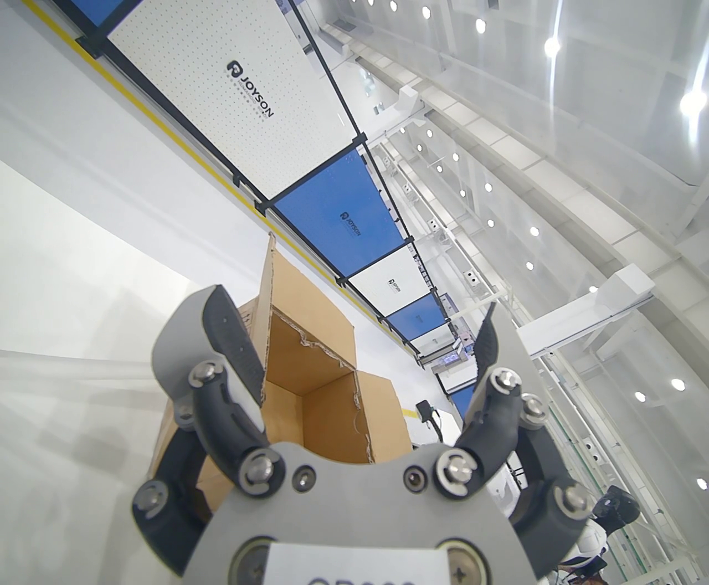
How much farther from the camera is the spot at pixel x=606, y=358 than the box @ x=327, y=383? 667 cm farther.
how much behind the spot at pixel x=380, y=303 is the spot at pixel x=447, y=47 Something like 369 cm.
Is the spot at pixel x=111, y=216 at less than 53 cm from the camera? Yes or no? No
Quick one: depth of the spot at pixel x=631, y=446? 645 cm or so.
The spot at pixel x=601, y=283 or the spot at pixel x=345, y=348, farther from camera? That's the spot at pixel x=601, y=283.
What distance is there between the spot at pixel x=380, y=303 and the box @ x=327, y=383? About 363 cm, straight-line.
